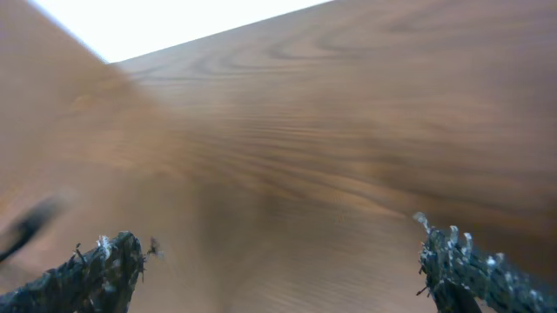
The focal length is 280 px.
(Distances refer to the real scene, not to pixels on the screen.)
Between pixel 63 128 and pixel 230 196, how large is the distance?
74.8 cm

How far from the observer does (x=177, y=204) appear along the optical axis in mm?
388

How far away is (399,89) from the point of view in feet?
1.00

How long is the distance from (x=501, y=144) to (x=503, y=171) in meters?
0.03

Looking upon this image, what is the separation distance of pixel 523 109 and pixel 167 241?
39.8 centimetres

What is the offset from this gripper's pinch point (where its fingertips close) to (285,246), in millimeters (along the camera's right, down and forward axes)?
(9, 55, 182)

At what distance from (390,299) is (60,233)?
569mm

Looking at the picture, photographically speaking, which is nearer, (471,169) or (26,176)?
(471,169)

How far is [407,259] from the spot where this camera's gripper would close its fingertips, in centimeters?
16.8

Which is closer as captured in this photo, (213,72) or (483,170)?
(483,170)

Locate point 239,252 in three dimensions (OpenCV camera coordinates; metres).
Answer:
(-0.038, 0.103, 0.299)

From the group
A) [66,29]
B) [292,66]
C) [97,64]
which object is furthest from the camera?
[97,64]

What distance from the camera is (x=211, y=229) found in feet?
1.10

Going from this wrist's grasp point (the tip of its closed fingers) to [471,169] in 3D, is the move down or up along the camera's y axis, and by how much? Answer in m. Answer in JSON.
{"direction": "up", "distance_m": 0.023}

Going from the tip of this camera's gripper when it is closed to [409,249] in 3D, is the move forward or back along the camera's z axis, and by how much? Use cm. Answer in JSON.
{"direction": "forward", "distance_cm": 12.7}

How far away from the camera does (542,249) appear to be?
184 millimetres

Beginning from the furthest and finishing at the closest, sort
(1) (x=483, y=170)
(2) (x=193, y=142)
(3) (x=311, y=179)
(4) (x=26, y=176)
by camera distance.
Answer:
(4) (x=26, y=176), (2) (x=193, y=142), (3) (x=311, y=179), (1) (x=483, y=170)

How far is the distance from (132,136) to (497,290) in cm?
61.3

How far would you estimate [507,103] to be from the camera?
0.24 metres

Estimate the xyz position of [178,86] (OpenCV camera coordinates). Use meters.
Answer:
(-0.200, -0.142, 0.582)

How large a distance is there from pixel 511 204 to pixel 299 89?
263 millimetres

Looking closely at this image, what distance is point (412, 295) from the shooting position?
20.5cm

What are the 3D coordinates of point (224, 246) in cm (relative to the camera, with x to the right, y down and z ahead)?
(-5.6, 10.2, 31.3)

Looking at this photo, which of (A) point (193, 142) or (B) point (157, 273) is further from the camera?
(A) point (193, 142)

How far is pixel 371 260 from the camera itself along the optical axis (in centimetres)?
23.2

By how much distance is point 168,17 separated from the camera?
0.65 meters

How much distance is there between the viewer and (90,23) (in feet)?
2.55
